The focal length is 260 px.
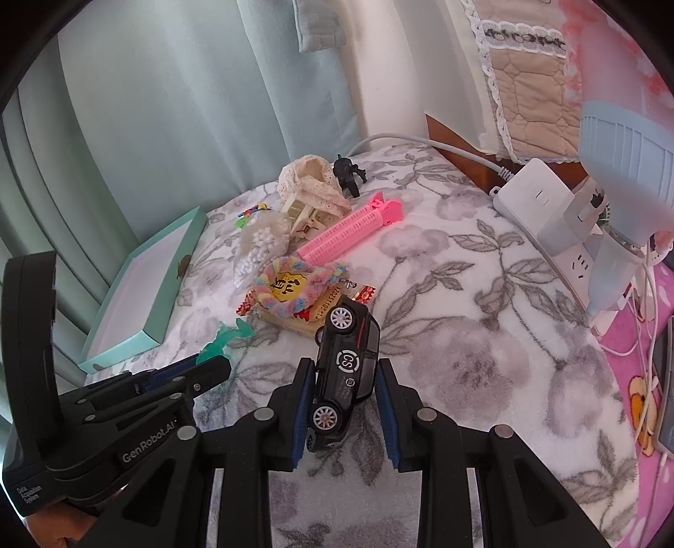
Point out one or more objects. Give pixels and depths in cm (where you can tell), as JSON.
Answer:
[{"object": "biscuit packet", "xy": [313, 322]}, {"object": "black toy car", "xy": [346, 370], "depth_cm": 10.8}, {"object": "teal box", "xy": [164, 312], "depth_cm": 26.3}, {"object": "rope ring", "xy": [295, 290]}, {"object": "pink clip", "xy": [350, 229], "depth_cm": 22.5}]

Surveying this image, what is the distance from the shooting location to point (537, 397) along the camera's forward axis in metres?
0.109

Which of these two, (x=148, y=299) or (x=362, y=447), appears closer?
(x=362, y=447)

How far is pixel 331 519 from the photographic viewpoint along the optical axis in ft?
0.337

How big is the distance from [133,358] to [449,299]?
361mm

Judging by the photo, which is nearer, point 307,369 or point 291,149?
point 307,369

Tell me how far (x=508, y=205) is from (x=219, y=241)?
1.226 ft

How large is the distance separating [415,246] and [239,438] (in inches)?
7.80

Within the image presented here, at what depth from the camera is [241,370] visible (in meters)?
0.188

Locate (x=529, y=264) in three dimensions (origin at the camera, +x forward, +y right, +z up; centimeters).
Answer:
(16.6, 15.0, 2.6)

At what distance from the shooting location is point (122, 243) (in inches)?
16.69

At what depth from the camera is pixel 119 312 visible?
346 millimetres

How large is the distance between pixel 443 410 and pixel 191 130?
504 millimetres

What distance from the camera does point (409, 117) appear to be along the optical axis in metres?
0.362

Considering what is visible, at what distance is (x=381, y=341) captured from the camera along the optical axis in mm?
169

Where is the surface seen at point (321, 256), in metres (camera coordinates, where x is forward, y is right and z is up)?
(0.221, -0.018, 0.035)

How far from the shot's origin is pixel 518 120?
7.09 inches

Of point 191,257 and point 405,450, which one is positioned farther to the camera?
point 191,257
